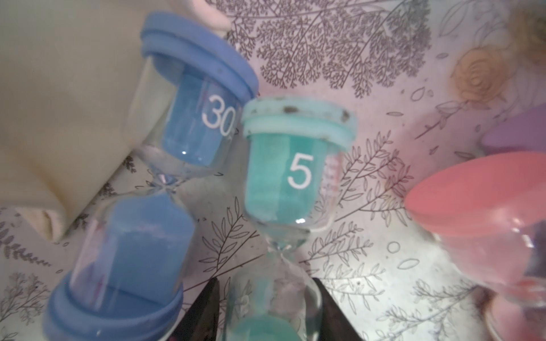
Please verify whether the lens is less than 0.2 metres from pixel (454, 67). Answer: Yes.
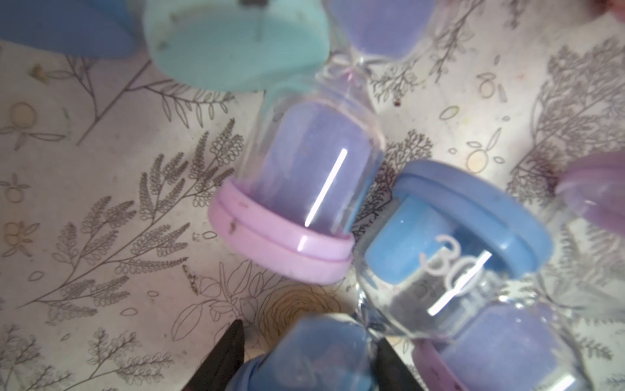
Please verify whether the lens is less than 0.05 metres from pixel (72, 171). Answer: No.
